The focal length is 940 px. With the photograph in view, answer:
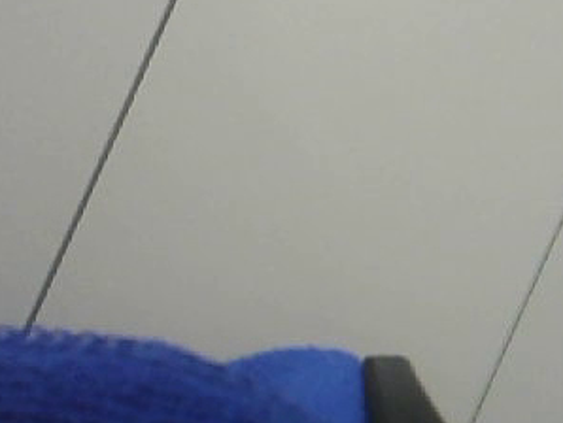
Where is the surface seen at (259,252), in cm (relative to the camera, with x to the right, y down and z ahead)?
(-1.4, 2.7, 62.7)

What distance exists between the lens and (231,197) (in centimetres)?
62.6

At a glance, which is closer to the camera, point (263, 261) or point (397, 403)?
point (397, 403)

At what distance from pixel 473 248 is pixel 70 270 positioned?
267mm

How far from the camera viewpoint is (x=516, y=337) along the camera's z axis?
609 mm

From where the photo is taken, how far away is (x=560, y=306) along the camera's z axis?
0.603 m

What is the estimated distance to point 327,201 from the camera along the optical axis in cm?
61.8

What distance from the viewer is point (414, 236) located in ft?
2.011

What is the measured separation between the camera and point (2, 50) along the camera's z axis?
0.633m

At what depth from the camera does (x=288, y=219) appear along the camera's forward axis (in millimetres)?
623

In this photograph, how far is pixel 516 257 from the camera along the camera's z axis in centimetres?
60.4

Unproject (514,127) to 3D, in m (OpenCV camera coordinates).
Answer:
(0.150, -0.054, 0.596)

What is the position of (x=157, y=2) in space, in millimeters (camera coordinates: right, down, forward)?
(-80, -136, 618)

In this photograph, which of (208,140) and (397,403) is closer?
(397,403)

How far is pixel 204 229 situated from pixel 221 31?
131mm

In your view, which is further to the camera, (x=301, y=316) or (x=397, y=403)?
(x=301, y=316)

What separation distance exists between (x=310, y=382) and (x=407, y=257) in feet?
1.681

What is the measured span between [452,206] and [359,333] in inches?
4.08

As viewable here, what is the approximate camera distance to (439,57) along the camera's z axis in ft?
1.964

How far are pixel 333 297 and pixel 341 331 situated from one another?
0.076 ft

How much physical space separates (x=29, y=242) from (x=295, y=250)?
0.178m
